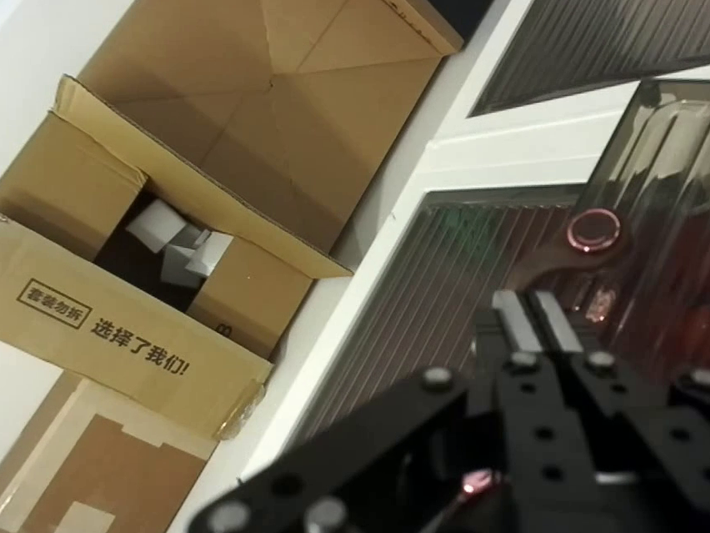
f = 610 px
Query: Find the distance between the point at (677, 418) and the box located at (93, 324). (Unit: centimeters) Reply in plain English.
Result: Looks like 97.7 centimetres.
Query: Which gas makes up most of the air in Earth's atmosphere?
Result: Nitrogen
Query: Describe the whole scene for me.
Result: Brown cardboard boxes, one of them open with printed Chinese writing on a flap, are on the left against a pale surface. On the right are white-framed panels with dark, ribbed, see-through surfaces and a clear ribbed item with reddish tones. A black gripper with metal screws reaches in from the bottom right.
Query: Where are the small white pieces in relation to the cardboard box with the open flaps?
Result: The small white pieces are inside the open cardboard box.
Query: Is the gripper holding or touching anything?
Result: The gripper's tips are close to a dark reddish item with a round ring, but it isn't clear whether they are touching it.
